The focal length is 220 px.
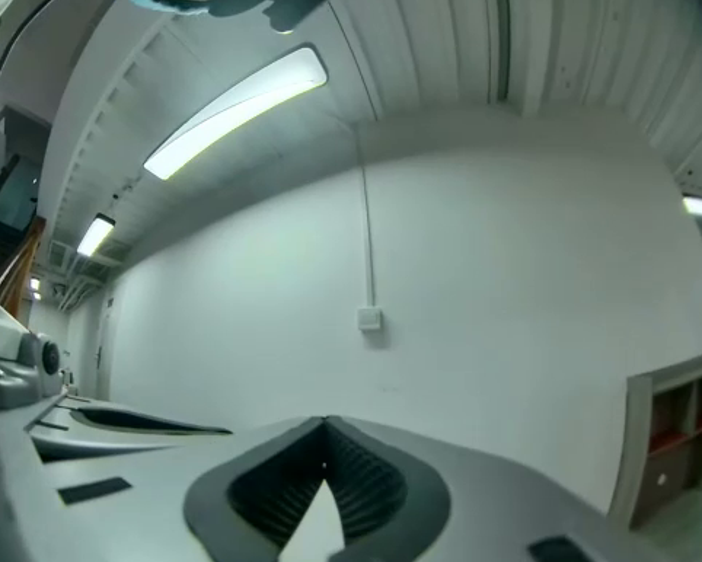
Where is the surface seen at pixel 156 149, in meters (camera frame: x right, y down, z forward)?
(-1.040, -0.772, 0.873)

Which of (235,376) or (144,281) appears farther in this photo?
(144,281)

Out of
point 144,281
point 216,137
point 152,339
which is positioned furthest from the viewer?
point 144,281

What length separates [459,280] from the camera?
80.7 cm

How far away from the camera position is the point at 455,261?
83.6cm

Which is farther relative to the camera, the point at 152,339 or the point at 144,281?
the point at 144,281

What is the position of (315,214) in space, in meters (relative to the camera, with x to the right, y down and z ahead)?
(-0.183, -0.351, 1.137)

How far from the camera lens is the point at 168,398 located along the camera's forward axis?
1067mm

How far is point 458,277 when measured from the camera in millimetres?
813

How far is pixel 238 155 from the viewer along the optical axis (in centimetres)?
137.6

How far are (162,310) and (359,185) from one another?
5.553 ft

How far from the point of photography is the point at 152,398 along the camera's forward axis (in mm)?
1123

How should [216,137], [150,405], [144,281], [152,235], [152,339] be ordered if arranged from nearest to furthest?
[216,137]
[150,405]
[152,339]
[144,281]
[152,235]

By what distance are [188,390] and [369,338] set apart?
1.159m

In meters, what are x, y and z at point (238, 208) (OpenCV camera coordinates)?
(-0.773, -0.520, 1.401)

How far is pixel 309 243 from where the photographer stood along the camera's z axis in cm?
108.2

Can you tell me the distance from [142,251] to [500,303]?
3139 millimetres

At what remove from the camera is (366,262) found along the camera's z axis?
94.8 cm

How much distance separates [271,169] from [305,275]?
3.044 ft

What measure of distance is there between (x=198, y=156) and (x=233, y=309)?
1.188 metres

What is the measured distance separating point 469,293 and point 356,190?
0.730 metres

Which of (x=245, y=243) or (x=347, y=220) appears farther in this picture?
(x=245, y=243)

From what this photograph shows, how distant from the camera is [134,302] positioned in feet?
5.272
